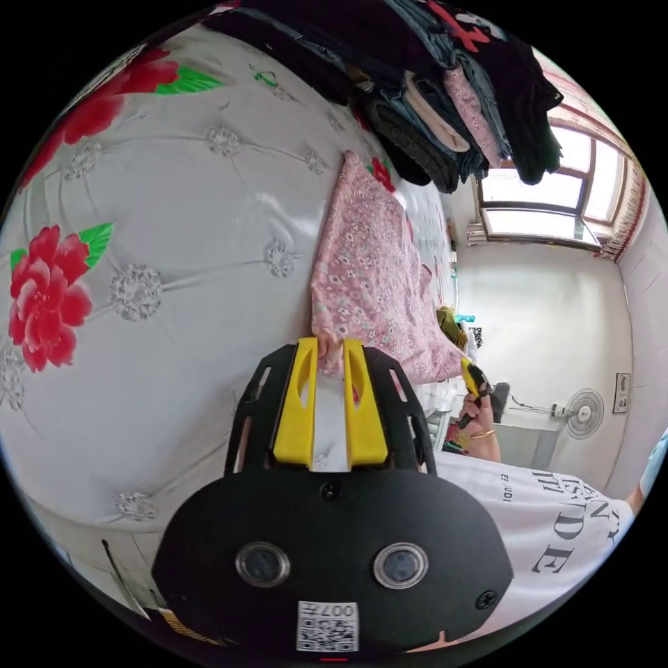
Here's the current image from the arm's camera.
**Question:** how far away is the spot at pixel (330, 201) from the camera in this shot
No need to be exact.
**Answer:** about 23 cm

**Question:** The spot at pixel (354, 215) and the spot at pixel (377, 459): which of them is farther from the lens?
**Answer:** the spot at pixel (354, 215)

**Question:** Depth estimate for the spot at pixel (259, 481), please. No need to be exact.
**Answer:** about 5 cm

**Question:** Range to the spot at pixel (394, 474)? No need to be exact.
**Answer:** about 5 cm

